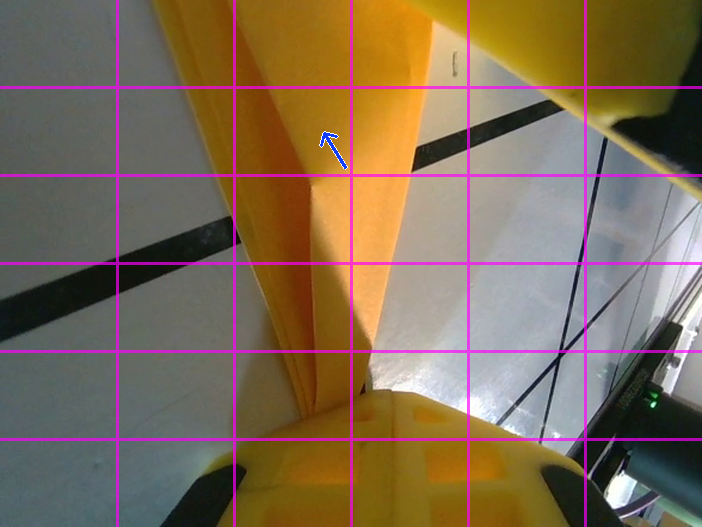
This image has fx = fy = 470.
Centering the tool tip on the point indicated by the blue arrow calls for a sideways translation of 0.008 m to the left.
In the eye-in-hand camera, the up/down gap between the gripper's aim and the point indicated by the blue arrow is 0.058 m up.
